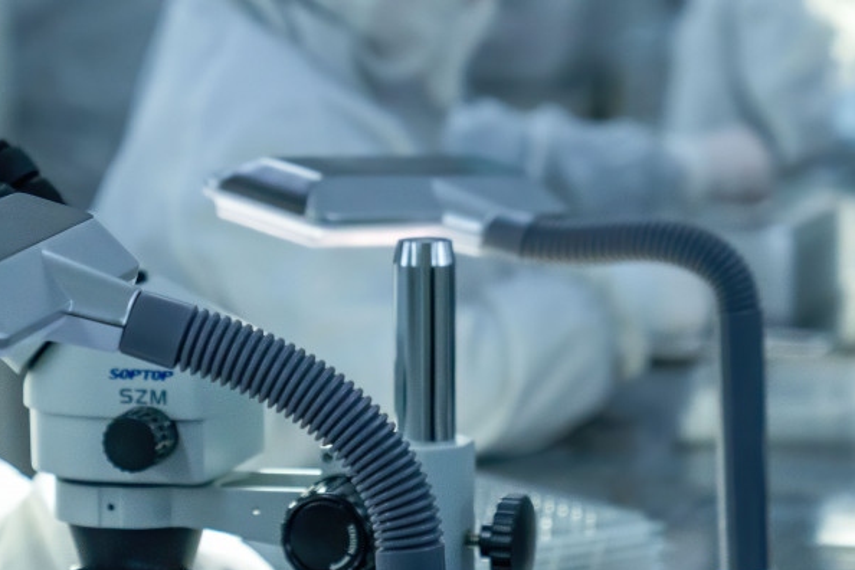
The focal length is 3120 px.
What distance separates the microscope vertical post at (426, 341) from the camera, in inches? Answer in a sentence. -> From the viewpoint of this photo, the microscope vertical post at (426, 341) is 60.6 in away.
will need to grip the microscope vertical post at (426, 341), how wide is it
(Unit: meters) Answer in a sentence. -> The true width of the microscope vertical post at (426, 341) is 0.028 m.
